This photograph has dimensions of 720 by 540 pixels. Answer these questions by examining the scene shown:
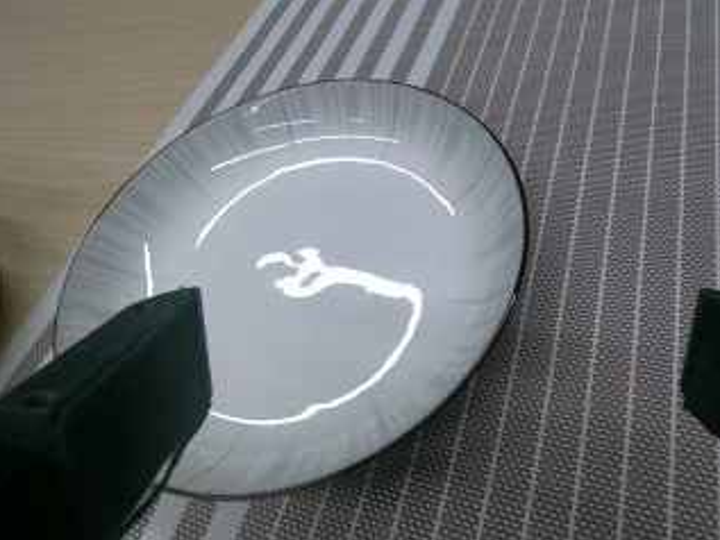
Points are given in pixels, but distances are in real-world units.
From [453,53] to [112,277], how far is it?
0.687 ft

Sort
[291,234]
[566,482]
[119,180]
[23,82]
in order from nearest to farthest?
[566,482] < [291,234] < [119,180] < [23,82]

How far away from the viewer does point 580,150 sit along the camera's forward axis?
21.3 centimetres

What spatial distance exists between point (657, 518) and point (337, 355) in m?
0.116

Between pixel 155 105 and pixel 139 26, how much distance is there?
0.117 m

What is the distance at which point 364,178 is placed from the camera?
0.232 metres

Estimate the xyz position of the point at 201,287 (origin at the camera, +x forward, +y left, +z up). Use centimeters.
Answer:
(22.8, 7.1, -0.8)

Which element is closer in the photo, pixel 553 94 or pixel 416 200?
pixel 416 200

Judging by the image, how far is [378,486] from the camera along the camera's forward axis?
16.1 centimetres

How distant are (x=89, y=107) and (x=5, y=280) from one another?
0.137m

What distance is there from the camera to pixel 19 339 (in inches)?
9.55

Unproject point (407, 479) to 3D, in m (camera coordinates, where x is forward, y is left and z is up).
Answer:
(0.159, -0.016, -0.068)

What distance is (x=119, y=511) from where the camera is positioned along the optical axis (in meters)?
0.067

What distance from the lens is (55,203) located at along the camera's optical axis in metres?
0.295

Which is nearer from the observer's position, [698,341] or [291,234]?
[698,341]

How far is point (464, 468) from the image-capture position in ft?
0.513

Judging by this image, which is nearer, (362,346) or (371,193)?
(362,346)

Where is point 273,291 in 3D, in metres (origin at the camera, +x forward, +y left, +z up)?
(0.216, 0.037, -0.009)

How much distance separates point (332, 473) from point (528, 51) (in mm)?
236

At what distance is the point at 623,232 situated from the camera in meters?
0.186

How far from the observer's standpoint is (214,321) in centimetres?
21.7

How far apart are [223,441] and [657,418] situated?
0.476ft

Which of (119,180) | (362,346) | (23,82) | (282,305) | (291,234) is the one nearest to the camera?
(362,346)
